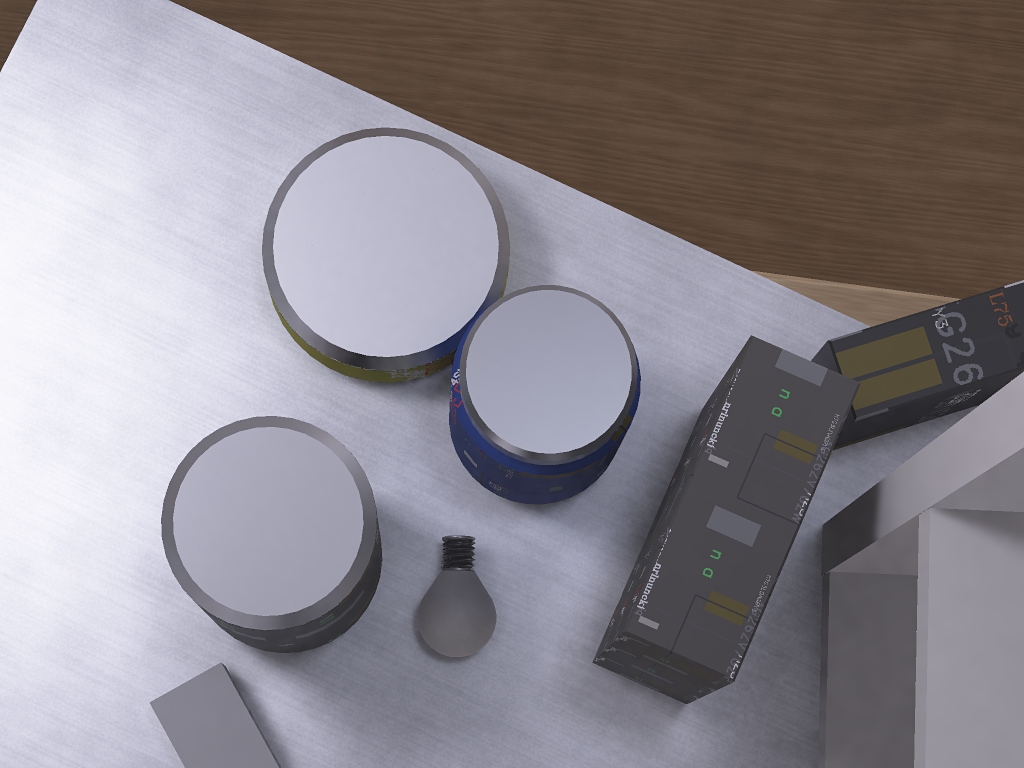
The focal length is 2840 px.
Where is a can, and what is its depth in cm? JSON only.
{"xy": [384, 253], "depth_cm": 96.9}
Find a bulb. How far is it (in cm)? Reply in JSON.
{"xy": [457, 604], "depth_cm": 96.0}
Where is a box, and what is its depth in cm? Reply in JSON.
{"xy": [727, 523], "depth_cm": 83.9}
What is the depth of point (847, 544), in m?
0.932
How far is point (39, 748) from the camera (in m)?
0.974
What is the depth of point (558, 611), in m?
0.987
